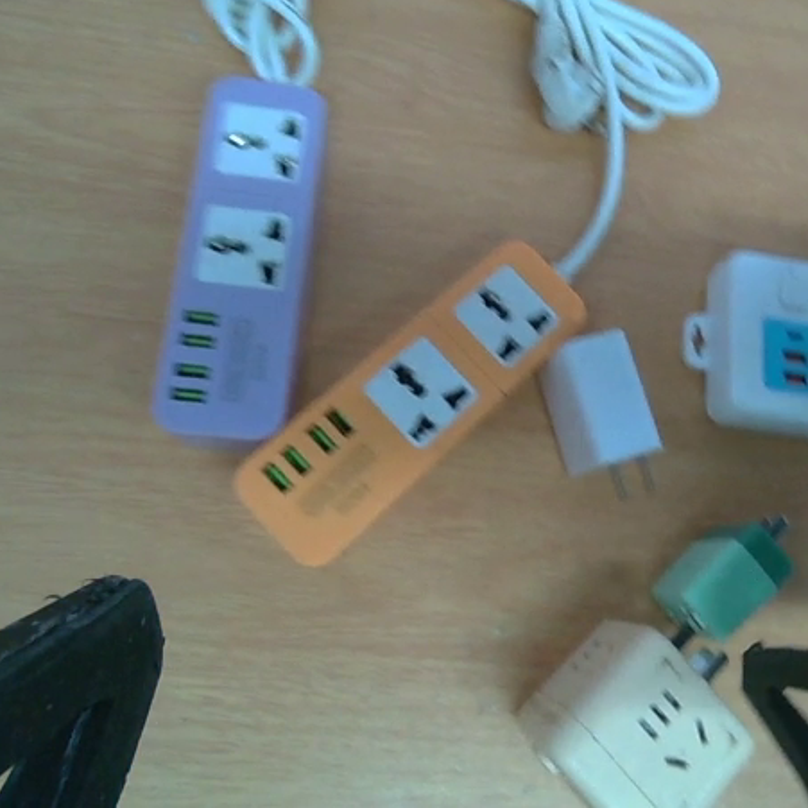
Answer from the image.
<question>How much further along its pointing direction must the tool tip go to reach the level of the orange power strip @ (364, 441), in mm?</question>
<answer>Approximately 161 millimetres.</answer>
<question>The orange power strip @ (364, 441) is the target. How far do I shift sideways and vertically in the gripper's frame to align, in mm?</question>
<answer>It's 48 millimetres to the left and 70 millimetres down in the gripper's frame.</answer>
